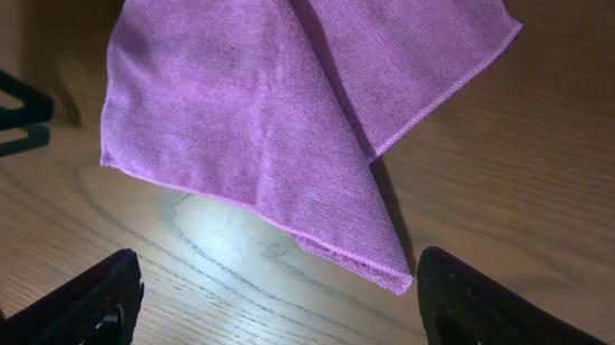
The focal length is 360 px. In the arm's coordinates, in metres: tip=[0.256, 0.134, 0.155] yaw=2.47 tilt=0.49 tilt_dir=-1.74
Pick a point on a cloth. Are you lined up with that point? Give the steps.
Cloth: pixel (293, 48)
Spot straight below the gripper: (330, 197)
Error right in the image ≈ -0.025 m
Error up in the image ≈ 0.098 m
Image right, in the arm's axes = (cos(yaw), sin(yaw)) = (cos(2.47), sin(2.47)) = (-0.783, 0.622)
Image up, in the arm's axes = (-sin(yaw), cos(yaw)) = (-0.622, -0.783)
Move = error right × image right + error up × image up = -0.025 × (-0.783, 0.622) + 0.098 × (-0.622, -0.783) = (-0.041, -0.092) m
Goal = tip + move = (0.256, 0.134) + (-0.041, -0.092) = (0.215, 0.042) m
Distance to move = √((-0.041)² + (-0.092)²) = 0.101 m
Lined up (within 0.02 m)? 0.101 ≥ 0.02, so no
